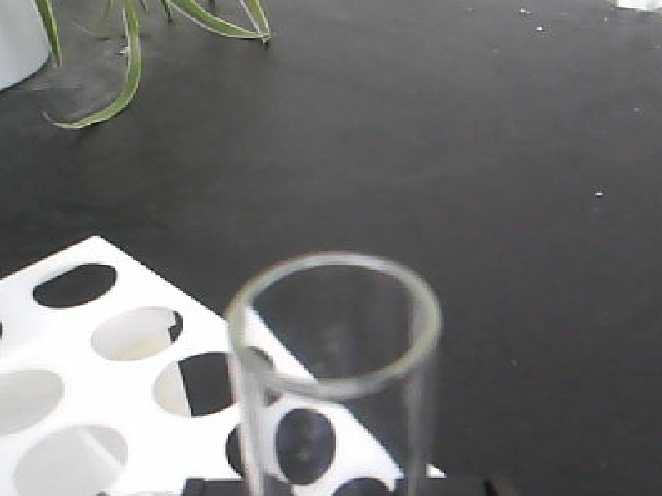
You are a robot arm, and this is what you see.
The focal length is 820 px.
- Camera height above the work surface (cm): 22.2
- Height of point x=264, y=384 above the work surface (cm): 16.7
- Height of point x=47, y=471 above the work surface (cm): 9.4
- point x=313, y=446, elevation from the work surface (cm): 15.9
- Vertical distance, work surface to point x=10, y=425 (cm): 9.2
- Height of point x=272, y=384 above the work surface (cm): 16.7
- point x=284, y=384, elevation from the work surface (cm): 16.7
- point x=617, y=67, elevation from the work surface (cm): 0.0
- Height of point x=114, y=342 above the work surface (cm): 9.3
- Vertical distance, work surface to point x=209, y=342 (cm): 9.5
